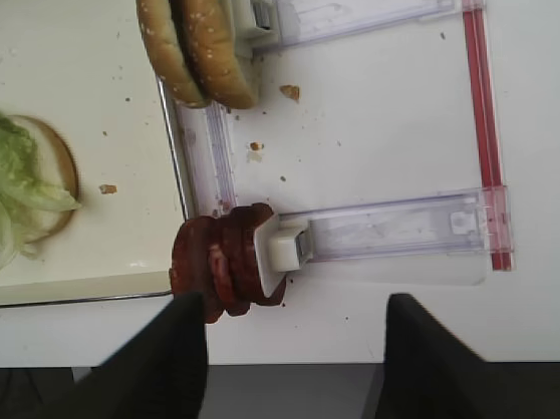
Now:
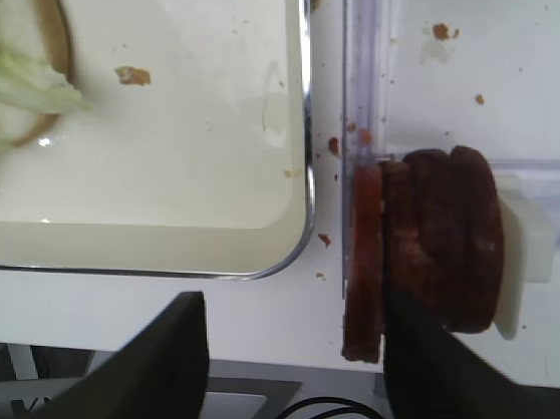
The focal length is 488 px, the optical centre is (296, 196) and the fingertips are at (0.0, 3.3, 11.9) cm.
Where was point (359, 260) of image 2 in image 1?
[189, 263]
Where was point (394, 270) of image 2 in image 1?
[211, 266]
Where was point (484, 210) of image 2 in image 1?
[249, 230]
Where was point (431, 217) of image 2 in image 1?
[226, 236]
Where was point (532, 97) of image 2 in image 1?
[309, 174]
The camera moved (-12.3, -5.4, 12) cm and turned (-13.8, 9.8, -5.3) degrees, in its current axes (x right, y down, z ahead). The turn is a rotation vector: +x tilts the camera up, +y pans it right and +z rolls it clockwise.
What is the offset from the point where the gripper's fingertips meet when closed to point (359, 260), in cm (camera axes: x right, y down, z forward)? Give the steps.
Same point in image 1: (189, 263)
Lens distortion: small
With the camera's turn undone = (189, 263) rotated by (13.8, -9.8, 5.3) degrees = (97, 130)
Disparity in x = 97 - 359 = -262 px
Pixels from centre = 97 - 296 = -199 px
Depth = (focal length * move right - pixels from centre * move ahead) / disparity = (488 * (-12.3) - (-199) * 12) / (-262) = (-6002.4 - (-2388)) / (-262) = -3614.4 / (-262) = 13.8 cm
Right of the camera = (x - centre x) * depth / focal length = (359 - 296) * 13.8 / 488 = 1.8 cm
Down from the camera = (y - centre y) * depth / focal length = (260 - 196) * 13.8 / 488 = 1.8 cm
Offset = (right, down, depth) - fingertips = (1.8, 1.8, 13.8) - (0.0, 3.3, 11.9) = (1.8, -1.5, 1.9) cm
Between the fingers? no
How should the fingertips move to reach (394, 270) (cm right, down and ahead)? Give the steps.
Same point in image 1: (211, 266)
Lens distortion: small
With the camera's turn undone = (211, 266) rotated by (13.8, -9.8, 5.3) degrees = (121, 136)
Disparity in x = 121 - 394 = -273 px
Pixels from centre = 121 - 296 = -175 px
Depth = (focal length * move right - pixels from centre * move ahead) / disparity = (488 * (-12.3) - (-175) * 12) / (-273) = (-6002.4 - (-2100)) / (-273) = -3902.4 / (-273) = 14.3 cm
Right of the camera = (x - centre x) * depth / focal length = (394 - 296) * 14.3 / 488 = 2.9 cm
Down from the camera = (y - centre y) * depth / focal length = (270 - 196) * 14.3 / 488 = 2.2 cm
Offset = (right, down, depth) - fingertips = (2.9, 2.2, 14.3) - (0.0, 3.3, 11.9) = (2.9, -1.1, 2.4) cm
Between the fingers? no
